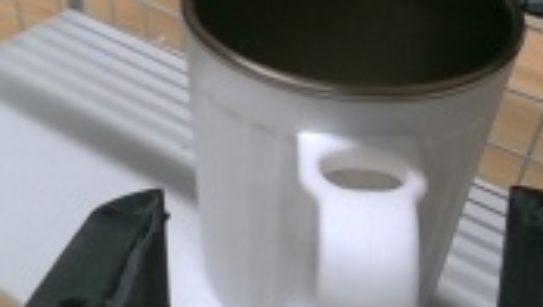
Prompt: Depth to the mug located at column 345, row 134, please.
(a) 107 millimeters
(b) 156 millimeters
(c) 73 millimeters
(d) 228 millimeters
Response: (b) 156 millimeters

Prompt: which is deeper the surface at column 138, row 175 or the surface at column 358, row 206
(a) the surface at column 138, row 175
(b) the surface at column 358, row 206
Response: (a) the surface at column 138, row 175

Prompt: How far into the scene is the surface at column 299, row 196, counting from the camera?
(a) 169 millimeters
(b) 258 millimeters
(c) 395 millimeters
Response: (a) 169 millimeters

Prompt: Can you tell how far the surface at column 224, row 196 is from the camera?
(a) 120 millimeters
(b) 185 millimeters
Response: (b) 185 millimeters

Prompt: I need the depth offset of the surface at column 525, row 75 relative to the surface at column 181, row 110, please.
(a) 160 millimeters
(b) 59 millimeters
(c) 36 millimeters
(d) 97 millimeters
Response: (b) 59 millimeters

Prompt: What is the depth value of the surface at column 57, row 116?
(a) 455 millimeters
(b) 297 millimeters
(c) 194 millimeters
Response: (b) 297 millimeters

